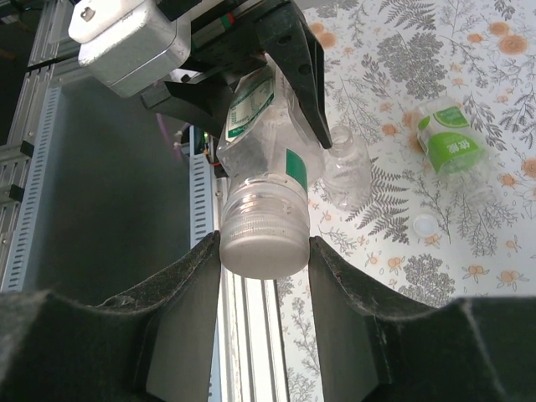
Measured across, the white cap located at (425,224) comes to 3 centimeters.
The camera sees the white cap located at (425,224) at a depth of 45 centimeters.
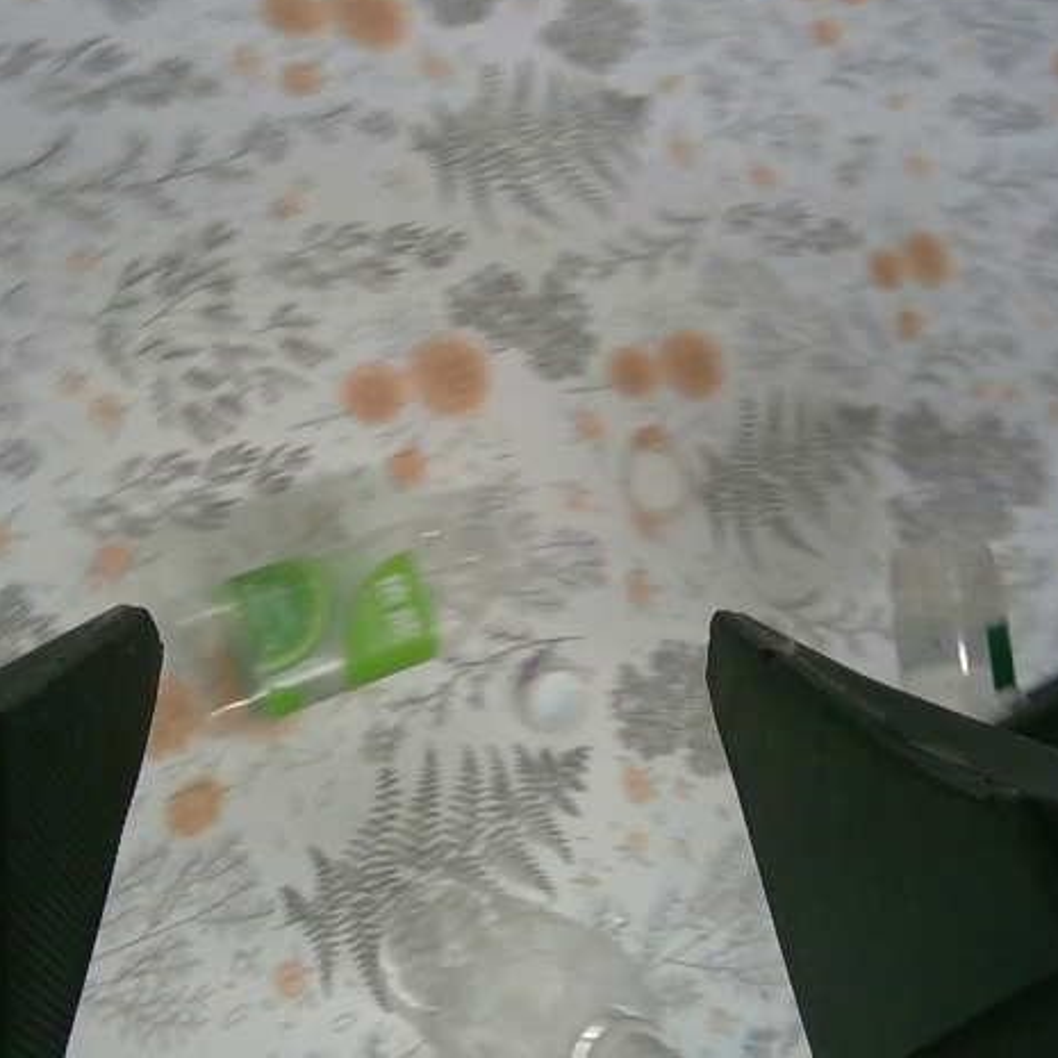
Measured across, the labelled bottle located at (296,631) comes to 5 centimeters.
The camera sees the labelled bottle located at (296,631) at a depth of 33 centimeters.
